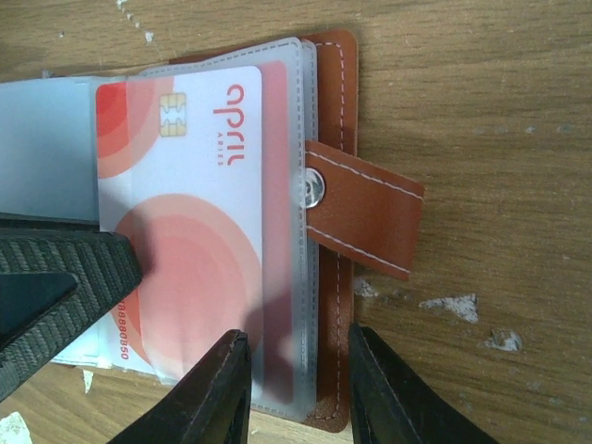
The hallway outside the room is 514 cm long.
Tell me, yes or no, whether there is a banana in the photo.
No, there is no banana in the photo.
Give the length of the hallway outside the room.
The hallway outside the room is 514 cm long.
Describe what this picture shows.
A dark gripper is beside a white card with reddish circles, which lies on an open brown card holder with clear sleeves and a snap strap on a worn wooden surface.
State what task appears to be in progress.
The gripper seems to be putting a card into a card holder or taking one out of it.
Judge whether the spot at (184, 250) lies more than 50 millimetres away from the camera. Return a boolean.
True
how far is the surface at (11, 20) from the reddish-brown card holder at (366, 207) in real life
~161 millimetres.
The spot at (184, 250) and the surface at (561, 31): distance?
~102 millimetres.
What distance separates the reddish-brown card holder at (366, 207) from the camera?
~82 millimetres.
